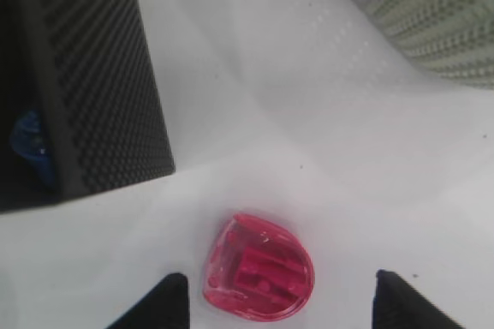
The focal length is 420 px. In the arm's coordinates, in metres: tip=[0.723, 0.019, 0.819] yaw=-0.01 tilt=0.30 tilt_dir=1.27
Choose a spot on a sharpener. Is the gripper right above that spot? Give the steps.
Sharpener: at (258, 279)
Going straight down, the gripper lands at: (271, 268)
Offset right in the picture ≈ -0.005 m
Offset up in the picture ≈ -0.004 m
Picture right, in the arm's axes = (cos(yaw), sin(yaw)) = (cos(-0.01), sin(-0.01)) = (1.000, -0.010)
Picture up, in the arm's axes = (-sin(yaw), cos(yaw)) = (0.010, 1.000)
Move = offset right × picture right + offset up × picture up = -0.005 × (1.000, -0.010) + (-0.004) × (0.010, 1.000) = (-0.005, -0.004) m
New position = tip + move = (0.723, 0.019) + (-0.005, -0.004) = (0.718, 0.015) m
Distance to move = √((-0.005)² + (-0.004)²) = 0.006 m
Lined up (within 0.02 m)? 0.006 < 0.02, so yes
